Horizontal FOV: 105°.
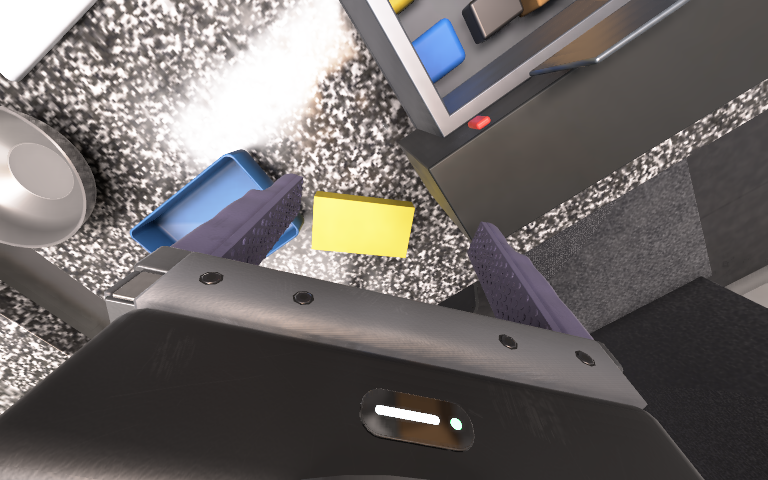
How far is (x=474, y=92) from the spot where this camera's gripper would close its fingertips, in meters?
0.165

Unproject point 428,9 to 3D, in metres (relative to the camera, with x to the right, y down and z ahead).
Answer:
(0.050, -0.259, 0.332)

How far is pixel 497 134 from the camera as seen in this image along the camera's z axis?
0.218m

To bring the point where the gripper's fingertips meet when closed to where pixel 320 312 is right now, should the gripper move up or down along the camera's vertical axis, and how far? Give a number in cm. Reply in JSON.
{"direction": "down", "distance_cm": 3.1}

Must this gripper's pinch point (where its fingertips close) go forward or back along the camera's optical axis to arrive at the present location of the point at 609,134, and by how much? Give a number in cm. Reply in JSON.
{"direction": "forward", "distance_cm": 3.9}

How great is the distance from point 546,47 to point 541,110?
0.072 meters

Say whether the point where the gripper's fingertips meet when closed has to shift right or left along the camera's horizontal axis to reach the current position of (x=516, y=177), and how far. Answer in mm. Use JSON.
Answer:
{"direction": "right", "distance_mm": 100}

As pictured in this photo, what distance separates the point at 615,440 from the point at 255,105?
0.435 metres

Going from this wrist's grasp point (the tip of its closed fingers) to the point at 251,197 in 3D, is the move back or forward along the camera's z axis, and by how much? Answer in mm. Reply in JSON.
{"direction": "back", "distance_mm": 53}

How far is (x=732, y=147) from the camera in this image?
126.4 cm

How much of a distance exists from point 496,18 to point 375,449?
399 millimetres

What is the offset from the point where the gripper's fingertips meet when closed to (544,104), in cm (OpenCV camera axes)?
(11.1, -8.2, 2.7)

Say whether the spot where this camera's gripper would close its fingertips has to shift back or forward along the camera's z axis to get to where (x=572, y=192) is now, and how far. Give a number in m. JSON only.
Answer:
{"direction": "forward", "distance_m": 0.055}

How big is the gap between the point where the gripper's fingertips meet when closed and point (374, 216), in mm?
232

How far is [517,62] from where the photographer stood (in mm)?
257

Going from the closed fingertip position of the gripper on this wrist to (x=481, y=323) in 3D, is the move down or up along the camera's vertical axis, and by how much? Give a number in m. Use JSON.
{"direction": "down", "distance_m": 0.036}

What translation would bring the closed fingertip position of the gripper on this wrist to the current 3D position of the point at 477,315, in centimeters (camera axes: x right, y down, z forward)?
(2.1, 3.5, -10.6)

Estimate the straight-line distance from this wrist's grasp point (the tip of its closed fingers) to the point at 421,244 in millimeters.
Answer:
294

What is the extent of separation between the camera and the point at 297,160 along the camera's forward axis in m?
0.407

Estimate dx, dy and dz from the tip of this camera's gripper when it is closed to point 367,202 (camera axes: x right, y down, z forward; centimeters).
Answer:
(-2.6, -3.7, 22.2)
